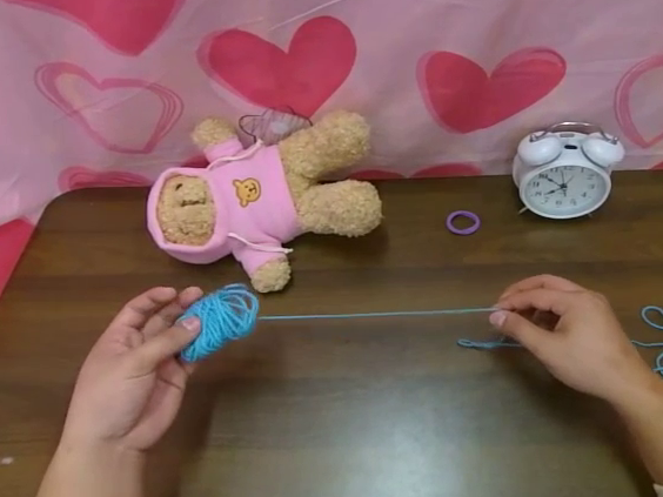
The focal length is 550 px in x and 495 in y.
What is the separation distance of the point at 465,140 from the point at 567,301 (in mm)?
261

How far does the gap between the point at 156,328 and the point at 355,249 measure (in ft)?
0.809

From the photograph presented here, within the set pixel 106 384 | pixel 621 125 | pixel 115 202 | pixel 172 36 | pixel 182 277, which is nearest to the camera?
pixel 106 384

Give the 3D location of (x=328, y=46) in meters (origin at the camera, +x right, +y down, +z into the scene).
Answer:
(-0.003, -0.227, 0.540)

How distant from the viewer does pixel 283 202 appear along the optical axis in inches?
24.93

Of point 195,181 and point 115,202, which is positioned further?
point 115,202

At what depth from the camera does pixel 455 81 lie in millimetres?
538

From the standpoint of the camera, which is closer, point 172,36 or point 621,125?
point 172,36

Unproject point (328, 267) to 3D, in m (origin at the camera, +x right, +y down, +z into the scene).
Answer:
(-0.002, 0.025, 0.665)

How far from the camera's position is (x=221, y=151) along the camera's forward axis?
2.147 feet

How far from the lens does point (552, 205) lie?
62.5 cm

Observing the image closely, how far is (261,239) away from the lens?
0.639 metres

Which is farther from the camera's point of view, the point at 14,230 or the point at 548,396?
the point at 14,230

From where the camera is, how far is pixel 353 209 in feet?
1.866

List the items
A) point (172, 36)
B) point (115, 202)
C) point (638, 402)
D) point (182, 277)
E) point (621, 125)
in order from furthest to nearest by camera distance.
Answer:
point (115, 202) > point (182, 277) > point (621, 125) > point (172, 36) > point (638, 402)

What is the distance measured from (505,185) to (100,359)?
1.625ft

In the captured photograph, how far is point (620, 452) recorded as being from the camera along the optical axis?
0.488m

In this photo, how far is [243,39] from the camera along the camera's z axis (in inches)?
20.80

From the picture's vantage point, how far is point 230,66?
566 millimetres

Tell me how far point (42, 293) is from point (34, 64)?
29.1 centimetres

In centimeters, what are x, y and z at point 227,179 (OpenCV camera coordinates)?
(-11.7, -8.9, 64.1)

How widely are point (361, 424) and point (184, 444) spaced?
0.170 m

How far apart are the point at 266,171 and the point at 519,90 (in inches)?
11.73
